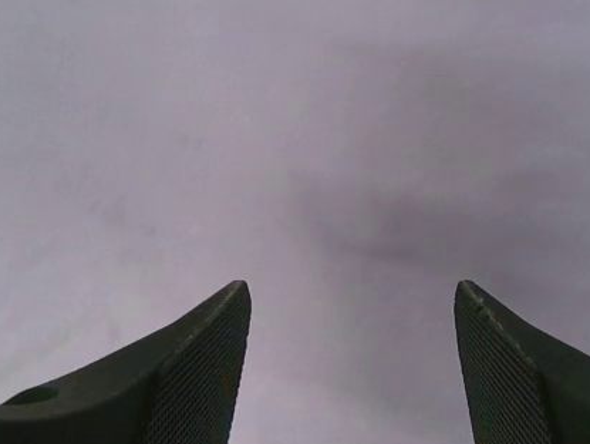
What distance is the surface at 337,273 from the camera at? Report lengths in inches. 8.6 inches
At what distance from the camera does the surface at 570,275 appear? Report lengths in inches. 7.1 inches
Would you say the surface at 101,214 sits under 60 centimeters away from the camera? yes
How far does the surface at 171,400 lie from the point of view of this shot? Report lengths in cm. 9.0 centimeters
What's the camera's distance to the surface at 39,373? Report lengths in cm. 30.5 centimeters
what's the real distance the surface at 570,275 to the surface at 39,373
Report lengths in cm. 26.5 centimeters
